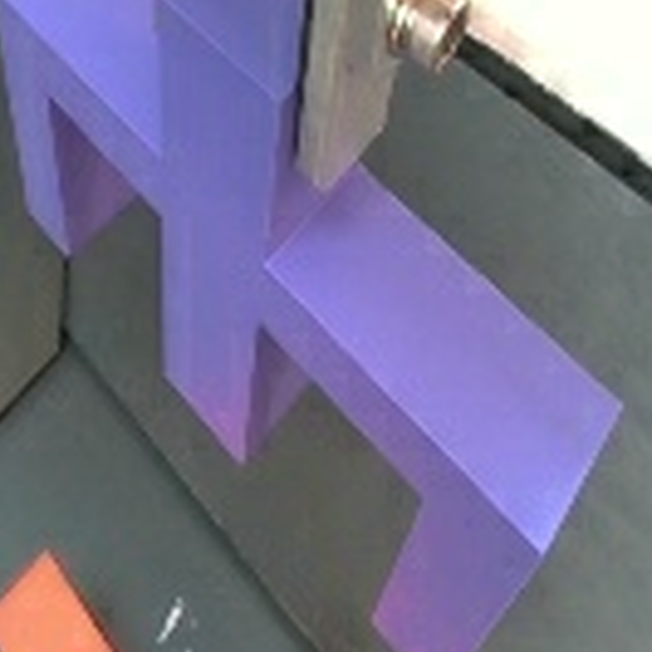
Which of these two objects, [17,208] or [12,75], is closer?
[12,75]

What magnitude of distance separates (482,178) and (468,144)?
0.013 meters

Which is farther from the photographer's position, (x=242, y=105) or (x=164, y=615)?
(x=164, y=615)

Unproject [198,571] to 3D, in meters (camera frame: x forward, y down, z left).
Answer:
(0.380, 0.089, 0.063)

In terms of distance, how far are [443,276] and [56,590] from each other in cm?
20.3

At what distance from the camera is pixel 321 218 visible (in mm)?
168

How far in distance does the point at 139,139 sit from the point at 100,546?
24.5 centimetres

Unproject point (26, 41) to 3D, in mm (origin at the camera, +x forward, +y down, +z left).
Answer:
(186, -55, 77)

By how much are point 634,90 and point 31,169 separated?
0.262 meters

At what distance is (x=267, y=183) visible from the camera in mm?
146

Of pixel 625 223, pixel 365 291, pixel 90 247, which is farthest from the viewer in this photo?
pixel 90 247

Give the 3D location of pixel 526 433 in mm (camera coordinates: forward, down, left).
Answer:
(153, 15, -37)

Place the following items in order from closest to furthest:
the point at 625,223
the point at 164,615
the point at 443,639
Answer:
1. the point at 443,639
2. the point at 625,223
3. the point at 164,615

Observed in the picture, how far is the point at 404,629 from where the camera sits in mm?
197

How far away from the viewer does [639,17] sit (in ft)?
1.121

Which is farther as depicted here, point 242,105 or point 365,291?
point 365,291

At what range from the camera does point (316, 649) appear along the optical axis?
0.375 m

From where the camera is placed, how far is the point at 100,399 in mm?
409

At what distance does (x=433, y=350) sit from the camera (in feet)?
0.518

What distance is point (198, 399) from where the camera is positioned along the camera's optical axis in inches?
8.48

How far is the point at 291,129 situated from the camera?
5.55 inches

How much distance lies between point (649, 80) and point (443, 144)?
92mm
